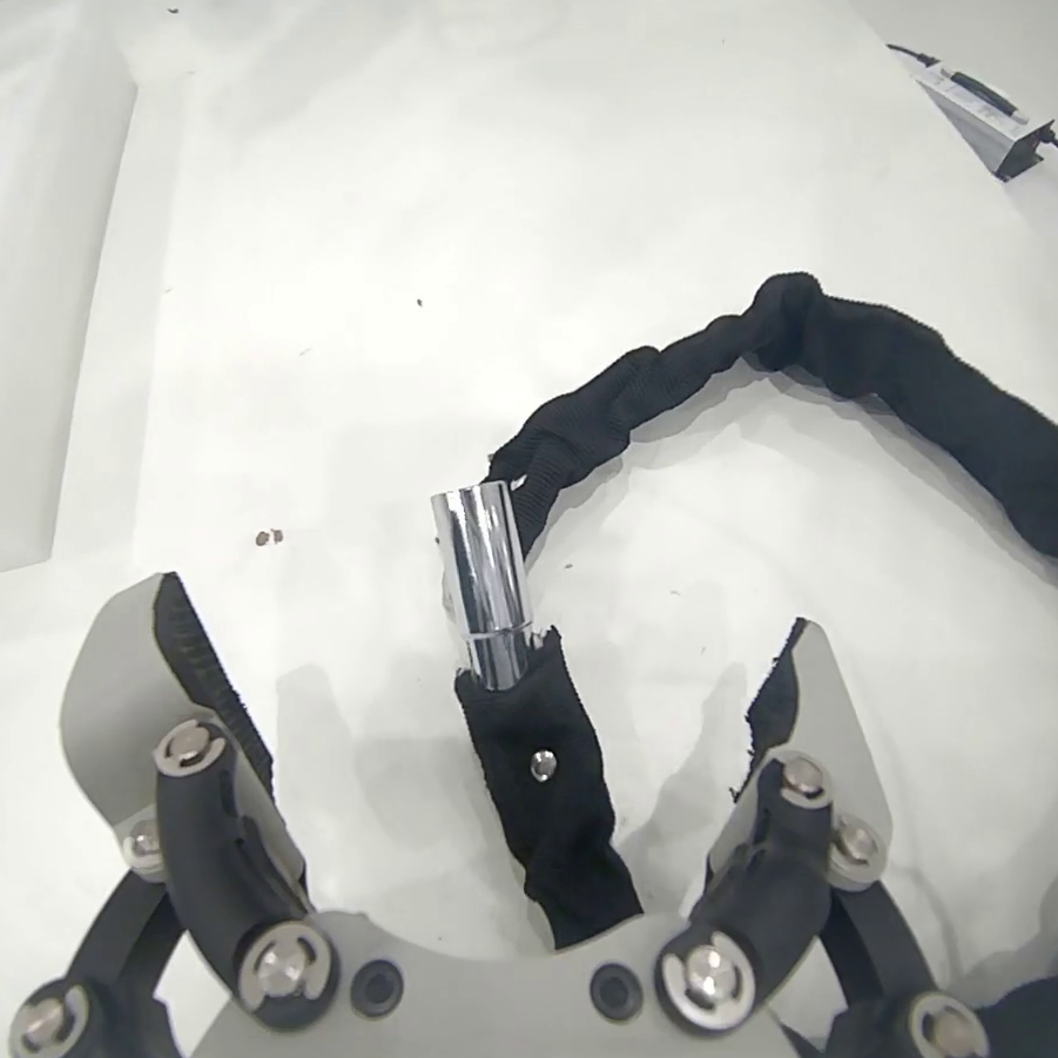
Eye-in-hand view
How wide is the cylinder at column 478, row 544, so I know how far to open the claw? 1.9 centimetres.
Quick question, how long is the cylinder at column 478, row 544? 4.7 centimetres.
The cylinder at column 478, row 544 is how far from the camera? 13.1 centimetres.
